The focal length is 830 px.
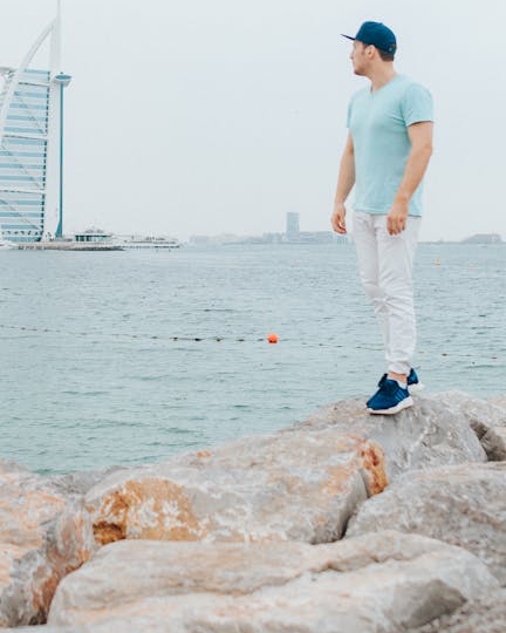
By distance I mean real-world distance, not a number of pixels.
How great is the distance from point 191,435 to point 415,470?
7855 mm

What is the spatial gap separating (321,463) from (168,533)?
0.91m

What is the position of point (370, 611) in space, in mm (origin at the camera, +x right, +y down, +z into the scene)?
(362, 907, 2708)

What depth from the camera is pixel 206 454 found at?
516cm

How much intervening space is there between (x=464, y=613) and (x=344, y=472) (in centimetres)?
154

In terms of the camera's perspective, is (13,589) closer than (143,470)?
Yes

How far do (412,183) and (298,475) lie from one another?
5.68 ft

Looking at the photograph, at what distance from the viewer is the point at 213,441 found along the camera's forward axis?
11923mm

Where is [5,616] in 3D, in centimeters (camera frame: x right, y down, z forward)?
(-101, 121, 347)

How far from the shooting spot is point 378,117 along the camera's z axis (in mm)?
4887

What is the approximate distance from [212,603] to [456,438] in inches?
111

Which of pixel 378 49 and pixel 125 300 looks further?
pixel 125 300

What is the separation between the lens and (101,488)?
4286mm

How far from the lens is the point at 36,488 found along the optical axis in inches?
191

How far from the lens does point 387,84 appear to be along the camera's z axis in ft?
16.0

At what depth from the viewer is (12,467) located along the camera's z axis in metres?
5.50

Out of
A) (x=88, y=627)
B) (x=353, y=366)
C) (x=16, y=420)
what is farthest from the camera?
(x=353, y=366)

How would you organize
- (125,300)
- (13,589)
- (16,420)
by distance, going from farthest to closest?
(125,300)
(16,420)
(13,589)

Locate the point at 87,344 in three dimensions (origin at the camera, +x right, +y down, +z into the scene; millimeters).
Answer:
(-4590, 746, 22931)

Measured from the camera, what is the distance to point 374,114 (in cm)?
491

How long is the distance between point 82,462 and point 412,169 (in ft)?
24.6

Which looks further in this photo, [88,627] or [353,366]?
[353,366]

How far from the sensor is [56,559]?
3.97m
